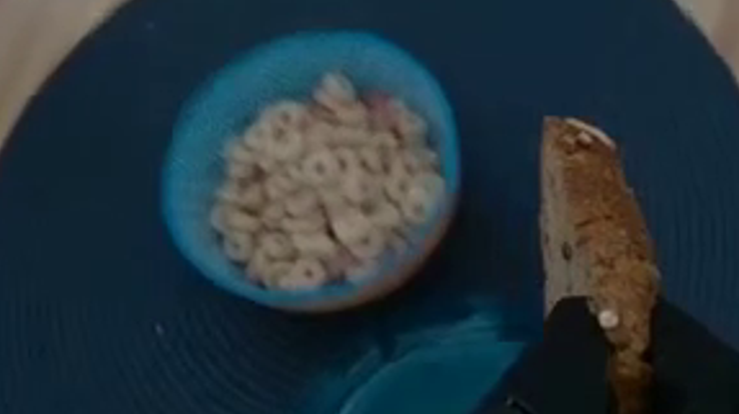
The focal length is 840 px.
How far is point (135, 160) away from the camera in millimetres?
440

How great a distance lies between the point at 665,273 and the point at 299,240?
0.504 feet

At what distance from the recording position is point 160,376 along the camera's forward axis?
1.282 feet

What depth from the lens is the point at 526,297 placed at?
1.170 ft

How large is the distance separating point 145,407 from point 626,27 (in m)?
0.28

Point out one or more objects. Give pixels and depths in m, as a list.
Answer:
- toast slice (596, 227): 0.111 m

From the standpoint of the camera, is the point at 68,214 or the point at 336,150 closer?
the point at 336,150

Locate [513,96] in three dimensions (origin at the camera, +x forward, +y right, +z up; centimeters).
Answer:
(39.9, 7.0, 5.4)

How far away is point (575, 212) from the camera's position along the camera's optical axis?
116 millimetres

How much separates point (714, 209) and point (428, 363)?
0.14m

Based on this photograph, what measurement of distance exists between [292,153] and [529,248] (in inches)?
4.32

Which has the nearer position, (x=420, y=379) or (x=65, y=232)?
(x=420, y=379)

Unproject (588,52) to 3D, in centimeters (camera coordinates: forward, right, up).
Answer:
(39.7, 10.7, 7.6)

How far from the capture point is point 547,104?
0.39m

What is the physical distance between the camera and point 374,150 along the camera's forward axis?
1.174 feet

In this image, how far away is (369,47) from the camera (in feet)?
1.20

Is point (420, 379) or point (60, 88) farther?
point (60, 88)

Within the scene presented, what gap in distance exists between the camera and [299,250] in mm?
347
